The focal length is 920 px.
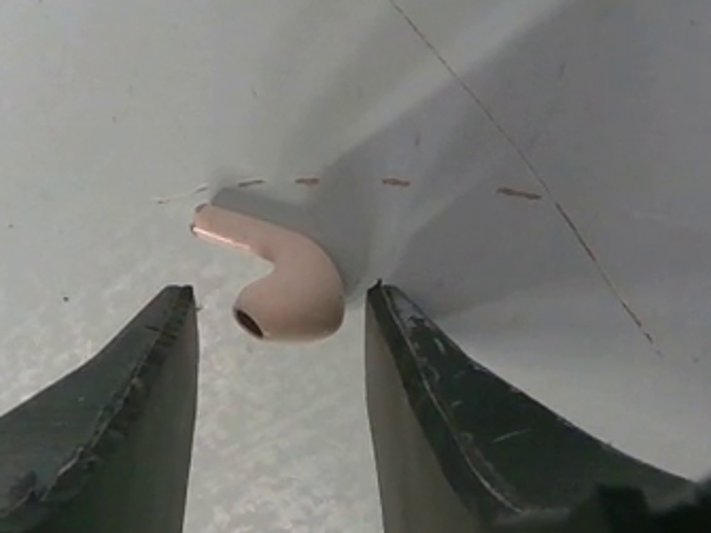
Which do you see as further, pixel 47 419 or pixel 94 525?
pixel 47 419

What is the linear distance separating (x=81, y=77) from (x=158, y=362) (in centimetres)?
7.5

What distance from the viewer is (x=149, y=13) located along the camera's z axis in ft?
0.49

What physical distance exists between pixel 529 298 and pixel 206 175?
5.8 cm

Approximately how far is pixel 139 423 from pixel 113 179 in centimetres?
8.5

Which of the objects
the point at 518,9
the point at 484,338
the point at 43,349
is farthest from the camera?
the point at 43,349

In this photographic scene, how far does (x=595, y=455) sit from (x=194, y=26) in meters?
0.10

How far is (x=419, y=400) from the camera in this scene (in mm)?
97

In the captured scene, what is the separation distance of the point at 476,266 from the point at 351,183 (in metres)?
0.02

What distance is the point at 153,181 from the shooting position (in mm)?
162

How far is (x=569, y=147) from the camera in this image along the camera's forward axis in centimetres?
12.9

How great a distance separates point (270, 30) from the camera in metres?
0.14

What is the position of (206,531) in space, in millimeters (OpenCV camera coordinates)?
(-31, 54, 189)

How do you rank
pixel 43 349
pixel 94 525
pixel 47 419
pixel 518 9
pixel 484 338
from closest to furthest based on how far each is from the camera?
pixel 94 525
pixel 47 419
pixel 518 9
pixel 484 338
pixel 43 349

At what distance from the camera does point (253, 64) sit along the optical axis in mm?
145

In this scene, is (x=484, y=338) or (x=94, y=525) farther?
(x=484, y=338)

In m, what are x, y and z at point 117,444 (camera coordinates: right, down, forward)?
(-0.022, 0.016, 0.084)

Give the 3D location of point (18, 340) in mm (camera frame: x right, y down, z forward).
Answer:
(-73, 16, 193)

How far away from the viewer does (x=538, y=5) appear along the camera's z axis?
4.86 inches

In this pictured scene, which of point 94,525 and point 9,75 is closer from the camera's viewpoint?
point 94,525

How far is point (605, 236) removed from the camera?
0.432ft

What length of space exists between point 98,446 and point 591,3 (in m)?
0.08

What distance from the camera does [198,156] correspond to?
0.16 metres
